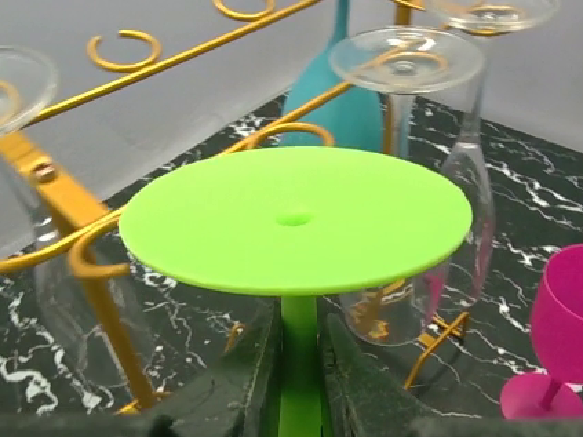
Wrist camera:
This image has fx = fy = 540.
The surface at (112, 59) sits 27.7 inches from the camera.
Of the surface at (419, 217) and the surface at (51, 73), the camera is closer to the surface at (419, 217).
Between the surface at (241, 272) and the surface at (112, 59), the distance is 26.6 inches.
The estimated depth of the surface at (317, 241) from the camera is 4.3 inches.
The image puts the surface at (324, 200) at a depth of 4.9 inches.
